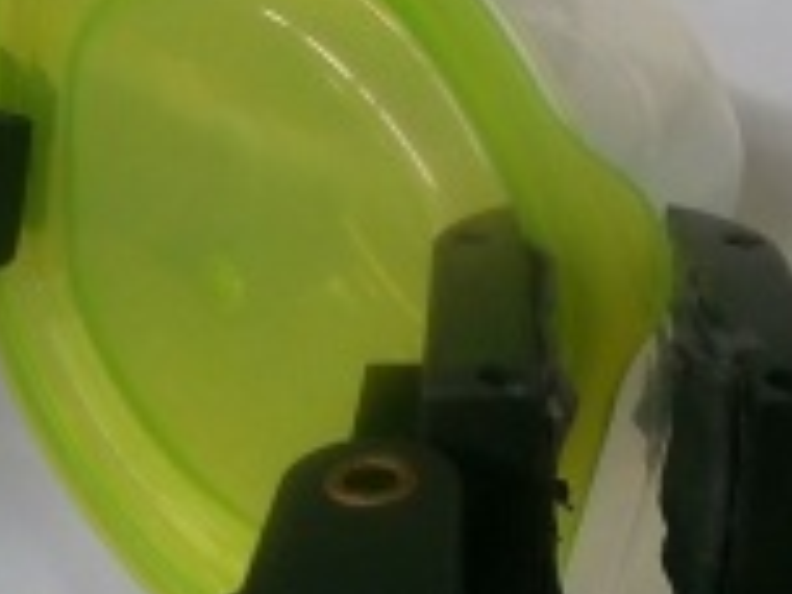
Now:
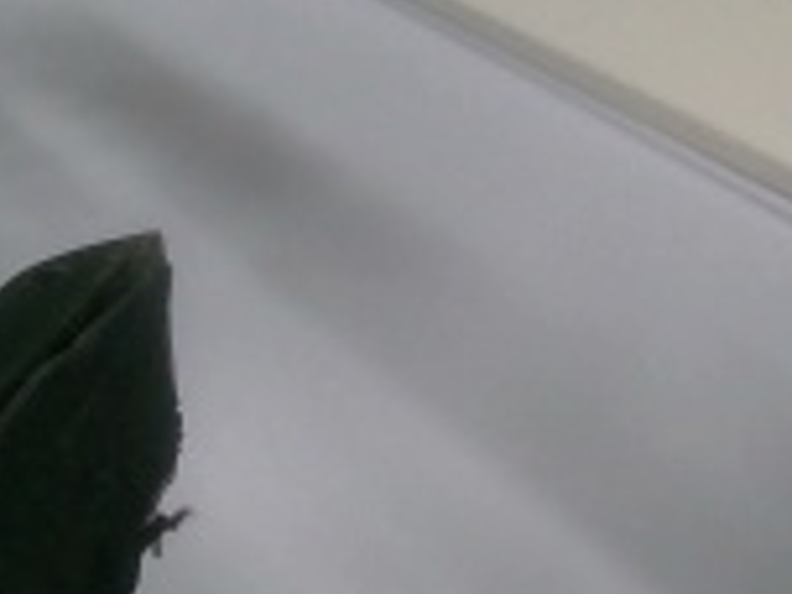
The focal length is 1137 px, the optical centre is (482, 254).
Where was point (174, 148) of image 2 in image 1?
hidden
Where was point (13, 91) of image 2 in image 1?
hidden
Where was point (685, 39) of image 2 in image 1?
out of view
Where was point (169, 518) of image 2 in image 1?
hidden
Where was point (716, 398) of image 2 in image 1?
out of view
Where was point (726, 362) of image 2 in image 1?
out of view
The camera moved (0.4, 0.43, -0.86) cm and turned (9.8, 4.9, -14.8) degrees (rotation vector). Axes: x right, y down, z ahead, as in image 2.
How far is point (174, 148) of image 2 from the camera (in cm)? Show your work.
Same point in image 1: hidden, so can't triangulate
Depth by eye ~ 28.1 cm
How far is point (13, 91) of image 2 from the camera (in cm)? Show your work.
Same point in image 1: hidden, so can't triangulate
Depth by eye ~ 30.8 cm
